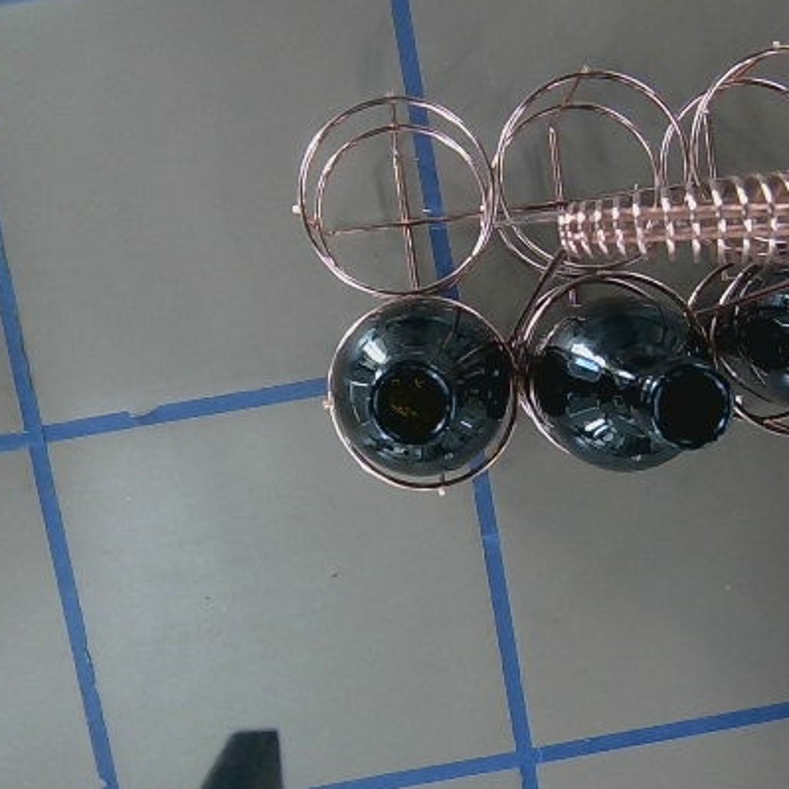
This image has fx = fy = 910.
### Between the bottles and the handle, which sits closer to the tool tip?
I'd say the handle.

